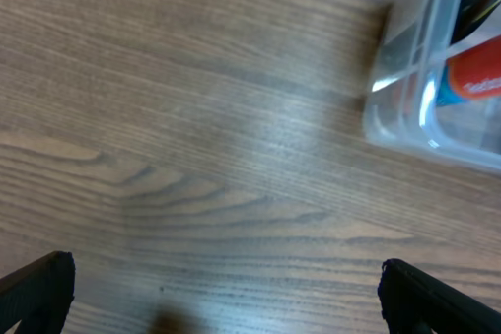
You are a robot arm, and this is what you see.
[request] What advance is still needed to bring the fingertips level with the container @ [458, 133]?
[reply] 156mm
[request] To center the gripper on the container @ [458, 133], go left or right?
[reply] Right
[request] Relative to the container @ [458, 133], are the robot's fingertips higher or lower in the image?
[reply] Lower
